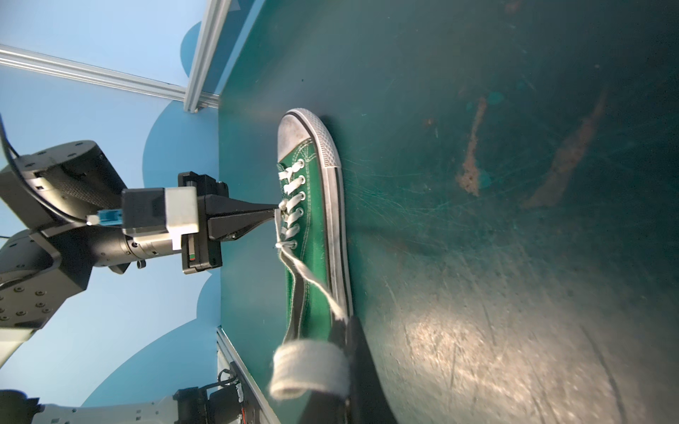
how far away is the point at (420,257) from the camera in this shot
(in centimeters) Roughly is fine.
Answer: It's roughly 18 cm from the lens.
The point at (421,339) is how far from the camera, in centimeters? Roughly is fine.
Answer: It's roughly 18 cm from the lens.
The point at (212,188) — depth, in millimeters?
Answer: Around 263 mm.
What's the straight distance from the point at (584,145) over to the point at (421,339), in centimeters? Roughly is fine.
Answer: Somewhere around 15 cm.
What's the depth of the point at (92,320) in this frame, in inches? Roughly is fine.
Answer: 24 in.
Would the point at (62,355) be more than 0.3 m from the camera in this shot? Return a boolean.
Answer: true
